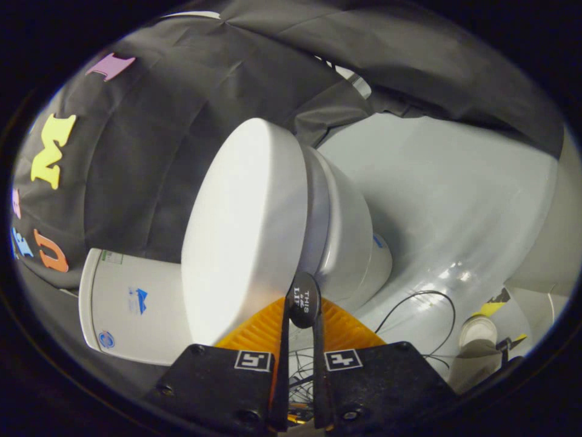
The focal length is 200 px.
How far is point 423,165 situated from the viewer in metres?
0.410

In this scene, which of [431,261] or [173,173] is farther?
[173,173]

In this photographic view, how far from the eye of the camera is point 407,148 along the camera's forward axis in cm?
46.0

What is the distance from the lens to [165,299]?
39.5 cm

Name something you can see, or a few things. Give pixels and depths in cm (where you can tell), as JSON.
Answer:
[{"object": "toilet tank", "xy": [131, 303]}, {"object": "roll", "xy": [478, 331]}, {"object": "toilet lid", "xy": [239, 233]}, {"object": "floor", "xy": [454, 200], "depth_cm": 32.5}, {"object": "toilet bowl", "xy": [348, 233]}]

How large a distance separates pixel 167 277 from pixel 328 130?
2.909 feet

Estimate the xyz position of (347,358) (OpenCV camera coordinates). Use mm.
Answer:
(23, 69, 60)

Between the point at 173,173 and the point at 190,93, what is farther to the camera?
the point at 173,173

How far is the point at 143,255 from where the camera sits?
36.24 inches

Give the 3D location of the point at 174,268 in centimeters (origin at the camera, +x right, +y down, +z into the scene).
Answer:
(-36.3, 17.3, 50.5)

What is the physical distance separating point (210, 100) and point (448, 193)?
3.129 feet

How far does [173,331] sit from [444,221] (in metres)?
0.702

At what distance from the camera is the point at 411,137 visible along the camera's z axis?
45.5cm

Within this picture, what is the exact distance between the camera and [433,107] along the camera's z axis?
33.5 centimetres

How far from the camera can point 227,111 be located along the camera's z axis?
726mm

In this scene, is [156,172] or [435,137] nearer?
[435,137]

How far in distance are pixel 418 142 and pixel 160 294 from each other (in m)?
0.868

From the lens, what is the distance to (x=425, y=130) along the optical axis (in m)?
0.416
